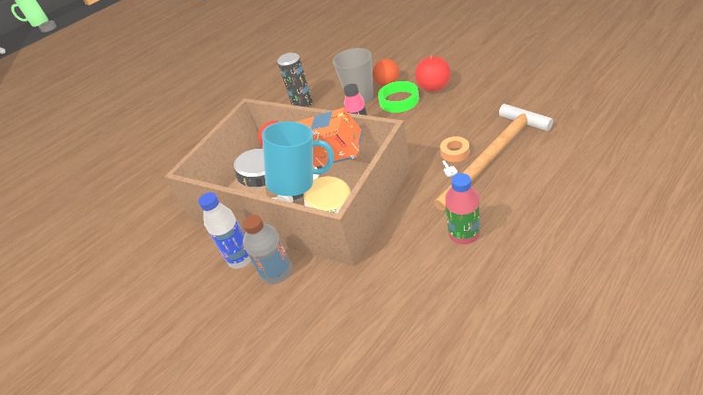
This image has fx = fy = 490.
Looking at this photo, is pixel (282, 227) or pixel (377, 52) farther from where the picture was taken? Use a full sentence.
Of pixel (282, 227) and pixel (377, 52), the one sitting further away is pixel (377, 52).
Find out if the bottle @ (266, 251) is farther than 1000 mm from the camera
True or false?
false
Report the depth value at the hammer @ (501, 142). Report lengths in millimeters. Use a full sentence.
The hammer @ (501, 142) has a depth from the camera of 966 mm.
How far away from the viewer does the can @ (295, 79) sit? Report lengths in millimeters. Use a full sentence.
The estimated depth of the can @ (295, 79) from the camera is 1164 mm.
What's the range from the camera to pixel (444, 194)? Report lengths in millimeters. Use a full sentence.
The depth of pixel (444, 194) is 893 mm.
